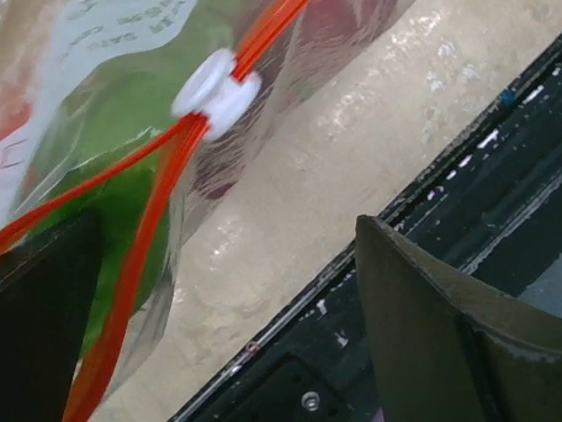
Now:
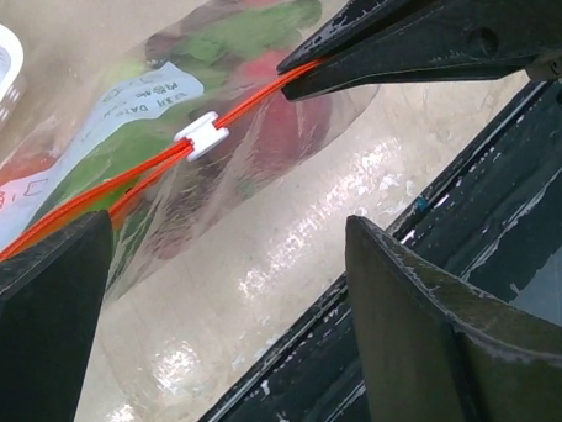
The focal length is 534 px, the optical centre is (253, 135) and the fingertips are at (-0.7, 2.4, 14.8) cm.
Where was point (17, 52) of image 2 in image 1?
out of view
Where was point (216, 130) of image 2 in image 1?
[239, 85]
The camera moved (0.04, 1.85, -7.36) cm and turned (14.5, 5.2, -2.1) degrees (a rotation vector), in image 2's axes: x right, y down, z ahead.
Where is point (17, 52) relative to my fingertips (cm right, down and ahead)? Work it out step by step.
Same point in image 1: out of view, so can't triangulate
Estimated depth ~ 31.1 cm
Right of the camera = (x - centre x) * depth / focal length = (17 - 253) * 31.1 / 534 = -13.7 cm
Down from the camera = (y - centre y) * depth / focal length = (52 - 135) * 31.1 / 534 = -4.8 cm
Offset = (right, down, depth) - fingertips = (-13.7, -4.8, 31.1) - (-0.7, 2.4, 14.8) = (-13.0, -7.2, 16.3) cm
Between the fingers? no
